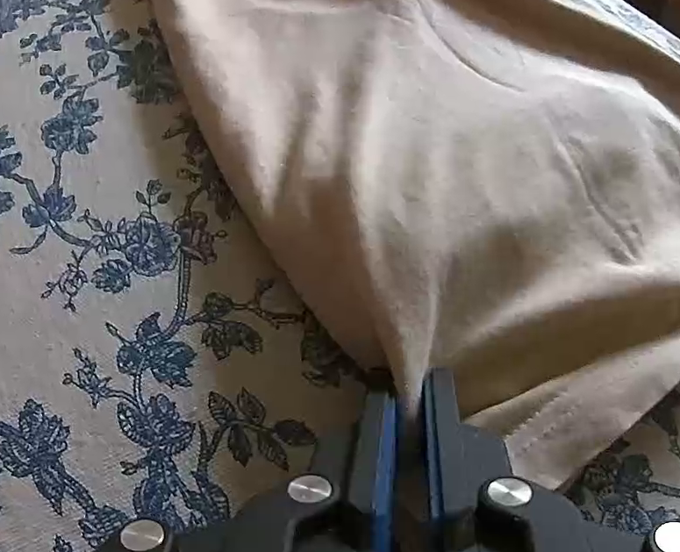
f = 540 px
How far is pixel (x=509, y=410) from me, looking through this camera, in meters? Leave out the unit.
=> 0.126
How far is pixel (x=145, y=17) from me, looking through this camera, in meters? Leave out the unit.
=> 0.229
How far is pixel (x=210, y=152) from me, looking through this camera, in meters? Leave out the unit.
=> 0.178
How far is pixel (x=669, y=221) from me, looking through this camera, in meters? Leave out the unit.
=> 0.163
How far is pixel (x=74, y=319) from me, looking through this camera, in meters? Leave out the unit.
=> 0.135
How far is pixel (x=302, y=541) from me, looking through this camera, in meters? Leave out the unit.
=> 0.072
